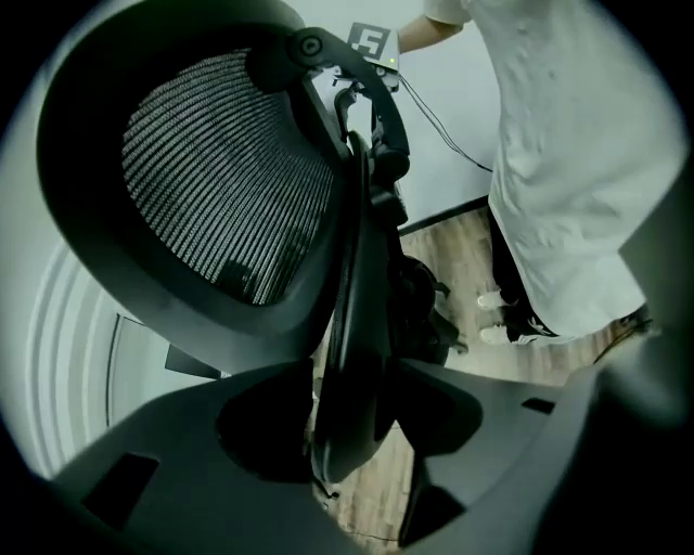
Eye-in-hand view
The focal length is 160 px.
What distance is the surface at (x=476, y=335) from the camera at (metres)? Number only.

0.728

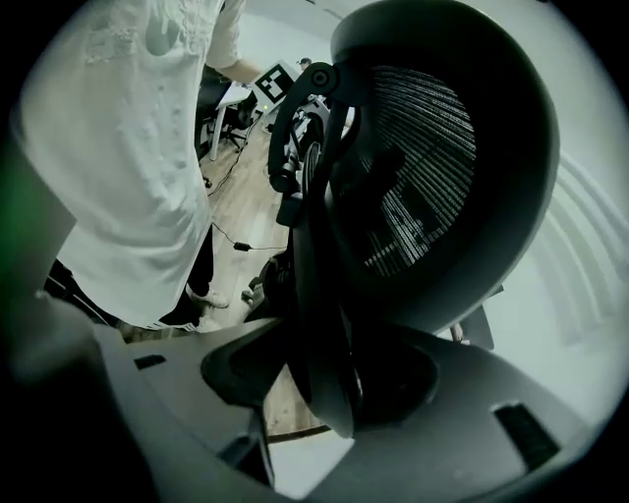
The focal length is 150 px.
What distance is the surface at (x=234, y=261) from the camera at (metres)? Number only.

1.017

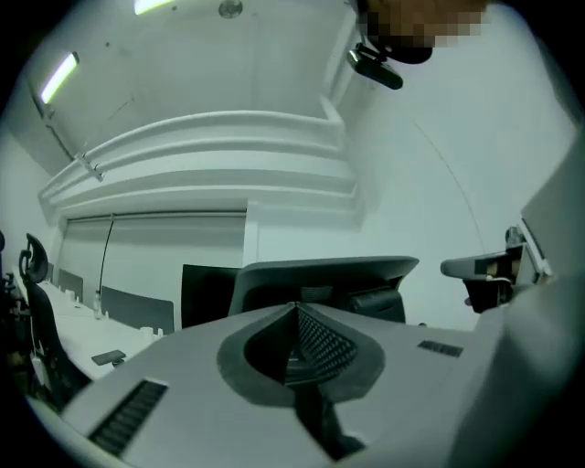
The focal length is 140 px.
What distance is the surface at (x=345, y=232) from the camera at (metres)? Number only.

1.174

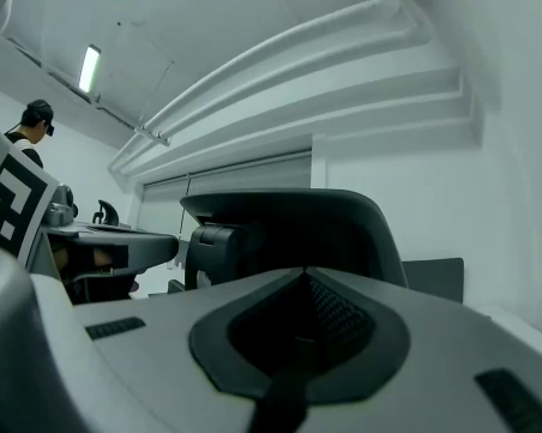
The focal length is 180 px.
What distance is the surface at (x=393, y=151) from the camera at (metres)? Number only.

0.810

